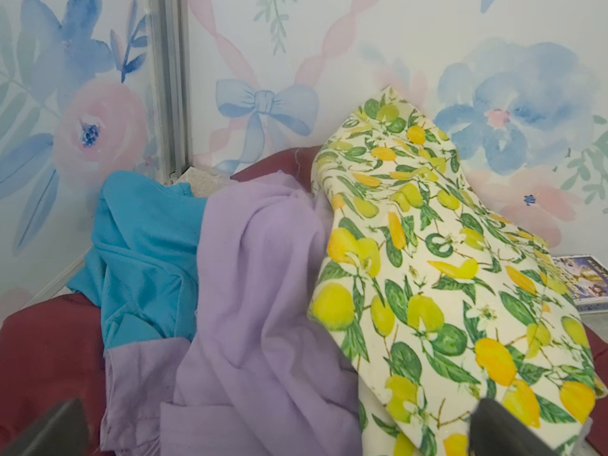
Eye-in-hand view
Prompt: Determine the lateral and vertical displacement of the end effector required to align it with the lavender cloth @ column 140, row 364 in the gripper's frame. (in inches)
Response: You'd move 3.4 inches left and 5.0 inches down.

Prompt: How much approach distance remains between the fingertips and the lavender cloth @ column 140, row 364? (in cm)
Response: About 12.8 centimetres, forward only.

